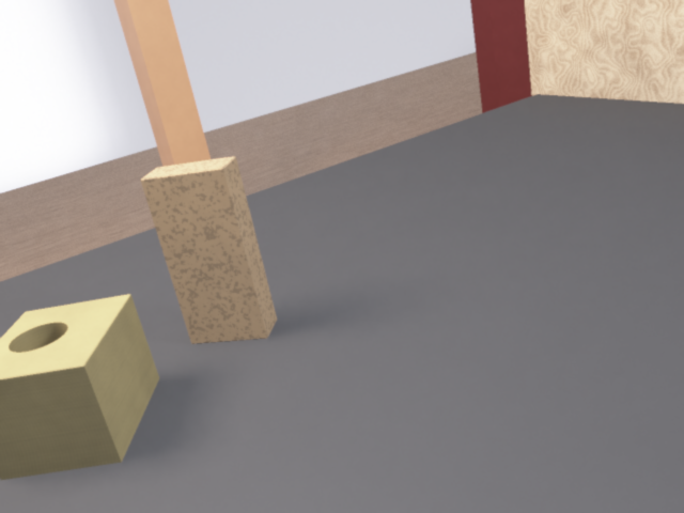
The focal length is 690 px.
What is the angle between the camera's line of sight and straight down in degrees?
67 degrees

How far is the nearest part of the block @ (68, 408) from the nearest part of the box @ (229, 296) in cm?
4.4 cm

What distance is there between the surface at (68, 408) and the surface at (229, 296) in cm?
14.1 cm

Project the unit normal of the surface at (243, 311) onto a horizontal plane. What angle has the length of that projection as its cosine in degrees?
0 degrees

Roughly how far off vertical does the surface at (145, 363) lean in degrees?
0 degrees

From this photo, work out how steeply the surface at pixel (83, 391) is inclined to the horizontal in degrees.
90 degrees

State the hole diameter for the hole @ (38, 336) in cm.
3.5 cm

